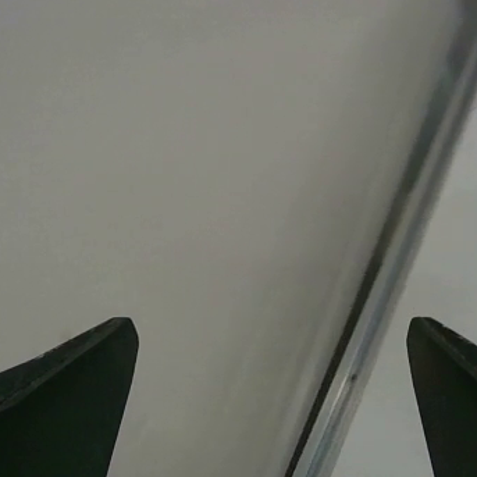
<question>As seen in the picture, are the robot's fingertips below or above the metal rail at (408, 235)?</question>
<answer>Below.</answer>
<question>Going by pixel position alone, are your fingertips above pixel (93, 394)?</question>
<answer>Yes.</answer>
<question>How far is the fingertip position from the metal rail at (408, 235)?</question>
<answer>27.1 cm.</answer>
